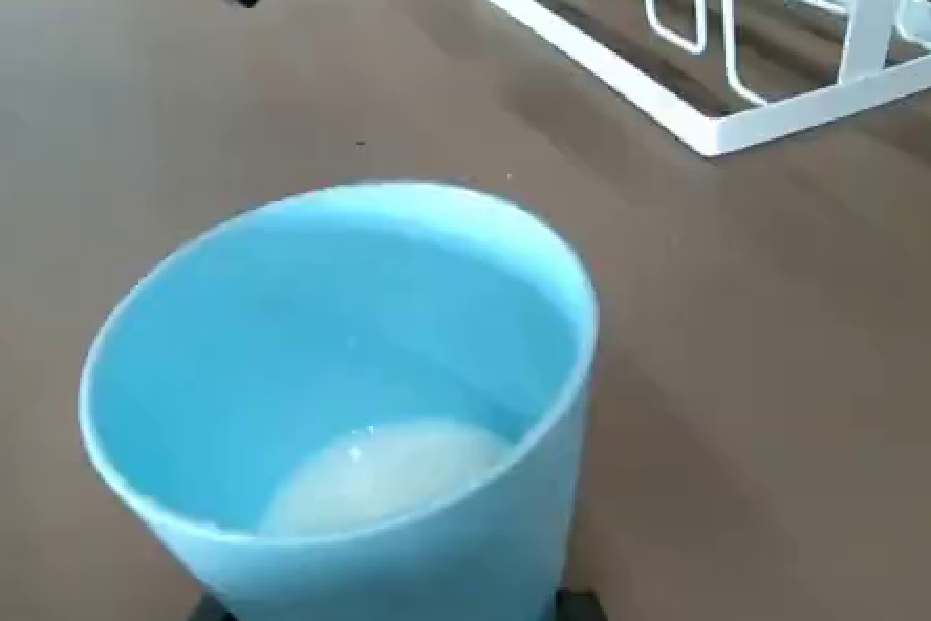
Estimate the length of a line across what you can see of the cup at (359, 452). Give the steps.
True size: about 7.4 cm
Opposite edges: (216, 594), (567, 248)
Size in the image = sqrt((567 - 216)^2 + (594 - 248)^2) = 493 px
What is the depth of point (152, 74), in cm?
42.7
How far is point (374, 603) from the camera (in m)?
0.11
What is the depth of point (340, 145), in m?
0.34
